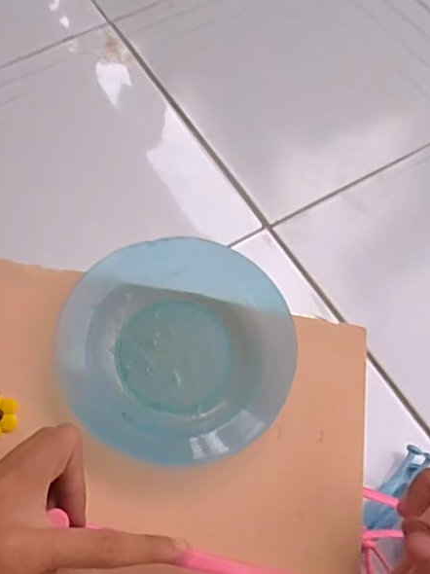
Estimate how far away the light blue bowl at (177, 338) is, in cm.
32.0
